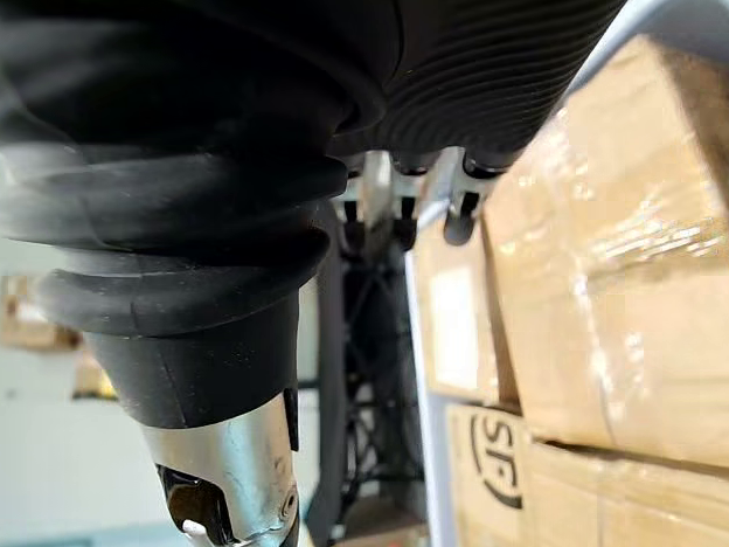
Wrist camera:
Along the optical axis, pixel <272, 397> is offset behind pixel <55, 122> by 3.1 centimeters.
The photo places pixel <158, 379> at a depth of 6.0 centimeters.
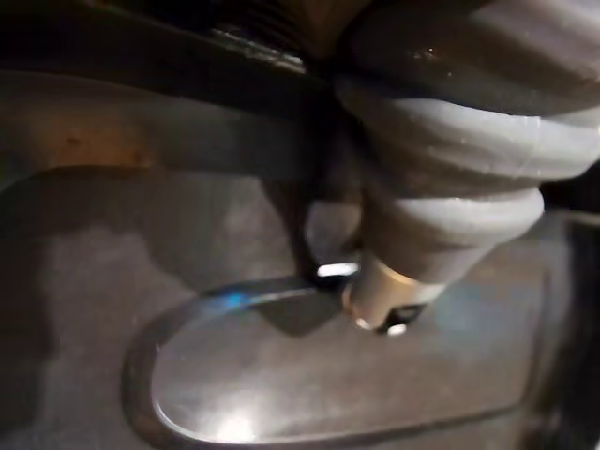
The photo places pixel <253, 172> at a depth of 10.6 centimeters.
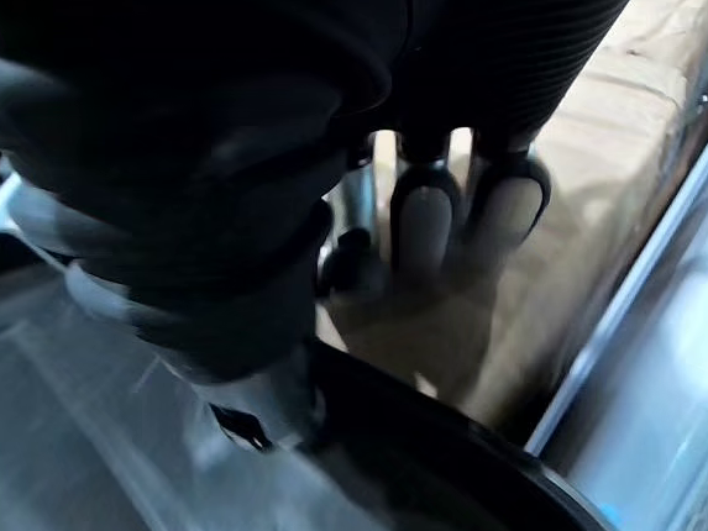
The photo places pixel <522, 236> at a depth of 10.8 centimeters.
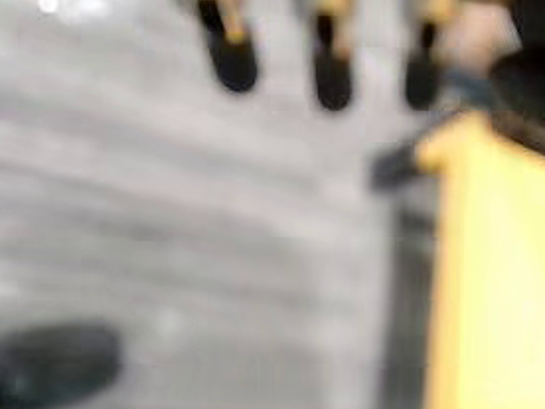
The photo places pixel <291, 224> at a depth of 59.3 centimeters.
